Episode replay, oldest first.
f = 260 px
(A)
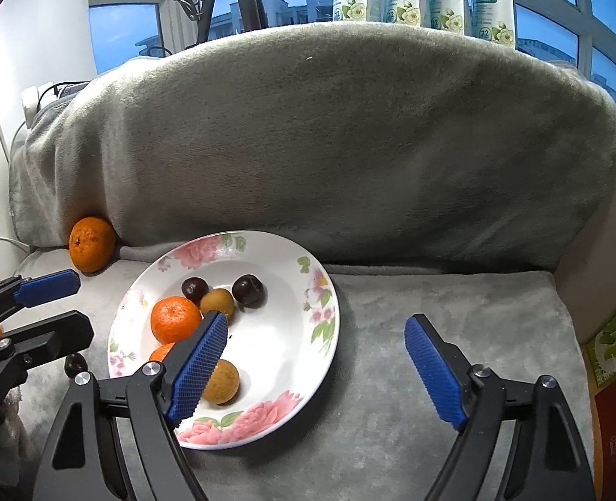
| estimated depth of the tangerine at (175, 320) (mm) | 163 |
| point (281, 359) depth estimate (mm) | 161 |
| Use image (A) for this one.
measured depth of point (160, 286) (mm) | 204 |
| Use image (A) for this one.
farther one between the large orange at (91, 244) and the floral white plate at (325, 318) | large orange |
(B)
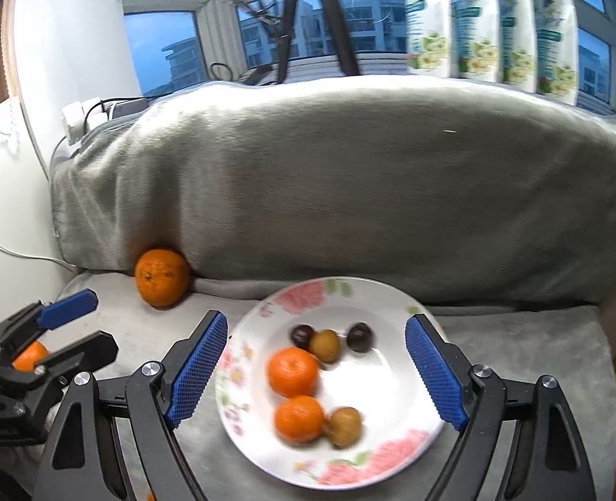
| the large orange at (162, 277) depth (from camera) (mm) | 267 |
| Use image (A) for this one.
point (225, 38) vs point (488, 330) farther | point (488, 330) |
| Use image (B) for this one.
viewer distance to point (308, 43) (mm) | 684 |
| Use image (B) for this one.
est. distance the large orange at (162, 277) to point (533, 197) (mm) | 358 |
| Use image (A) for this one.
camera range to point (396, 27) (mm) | 108 |
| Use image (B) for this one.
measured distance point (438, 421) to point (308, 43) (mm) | 981 |
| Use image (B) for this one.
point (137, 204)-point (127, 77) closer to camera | point (137, 204) |
